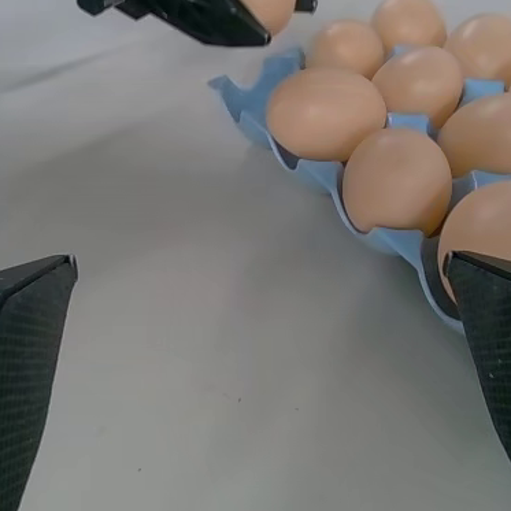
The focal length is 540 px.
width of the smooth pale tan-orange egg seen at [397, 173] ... 4.2 centimetres
